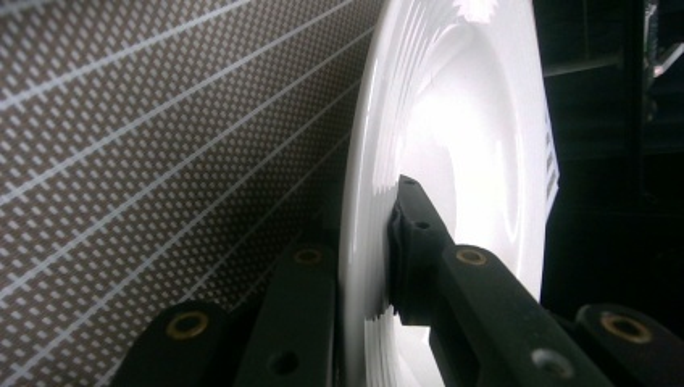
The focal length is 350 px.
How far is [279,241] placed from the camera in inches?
4.09

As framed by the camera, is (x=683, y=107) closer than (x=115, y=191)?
No

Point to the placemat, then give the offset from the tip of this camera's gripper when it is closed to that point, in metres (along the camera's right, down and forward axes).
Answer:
(162, 145), offset (-0.050, -0.017, -0.032)

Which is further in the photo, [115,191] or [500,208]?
[500,208]

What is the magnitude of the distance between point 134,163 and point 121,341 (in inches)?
1.51

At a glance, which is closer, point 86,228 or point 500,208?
point 86,228

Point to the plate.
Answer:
(450, 162)

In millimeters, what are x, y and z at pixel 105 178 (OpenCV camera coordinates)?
(-49, -3, 72)

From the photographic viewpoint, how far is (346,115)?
0.430 ft

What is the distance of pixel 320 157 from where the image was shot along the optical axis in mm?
121

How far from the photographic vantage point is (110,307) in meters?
0.073

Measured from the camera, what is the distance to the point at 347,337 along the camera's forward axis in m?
0.066

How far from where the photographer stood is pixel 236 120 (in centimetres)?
9.5

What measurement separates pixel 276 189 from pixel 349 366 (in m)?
0.057

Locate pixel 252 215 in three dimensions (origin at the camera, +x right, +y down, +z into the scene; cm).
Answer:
(-2.5, 0.6, 10.0)

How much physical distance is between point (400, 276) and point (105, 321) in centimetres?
6.3

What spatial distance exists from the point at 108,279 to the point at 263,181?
0.045 metres

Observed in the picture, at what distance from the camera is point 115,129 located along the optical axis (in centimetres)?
7.3

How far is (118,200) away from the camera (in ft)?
0.242
